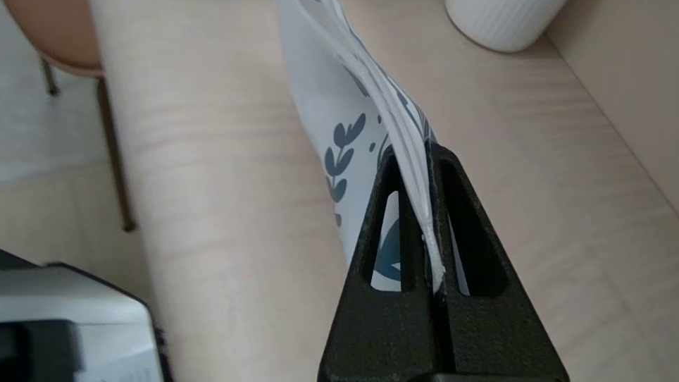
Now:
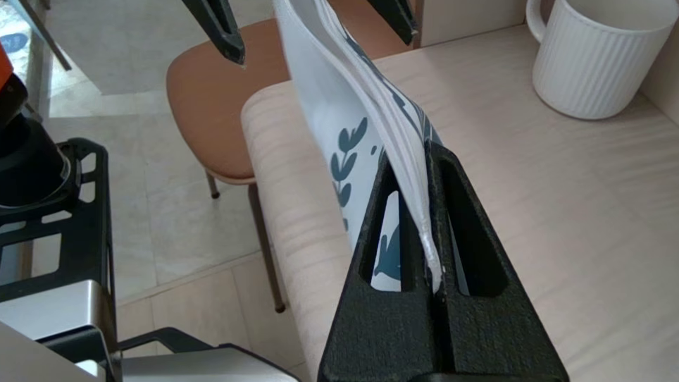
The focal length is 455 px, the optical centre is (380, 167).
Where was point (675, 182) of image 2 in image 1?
[565, 125]
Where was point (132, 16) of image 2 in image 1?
out of view
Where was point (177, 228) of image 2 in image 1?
out of view
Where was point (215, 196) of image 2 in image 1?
[52, 92]
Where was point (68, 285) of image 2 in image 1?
out of view
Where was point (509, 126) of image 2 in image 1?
[416, 43]
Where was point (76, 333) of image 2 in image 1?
out of view
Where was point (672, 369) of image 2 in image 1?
[545, 301]
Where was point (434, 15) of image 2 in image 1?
out of view
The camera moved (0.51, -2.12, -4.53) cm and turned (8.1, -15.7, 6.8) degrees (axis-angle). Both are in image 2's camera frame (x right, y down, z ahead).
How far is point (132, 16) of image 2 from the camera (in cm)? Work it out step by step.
Same point in image 1: out of view, so can't triangulate
Depth: about 208.5 cm
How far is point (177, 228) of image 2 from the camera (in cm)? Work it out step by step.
Same point in image 1: out of view, so can't triangulate
Depth: about 131.1 cm
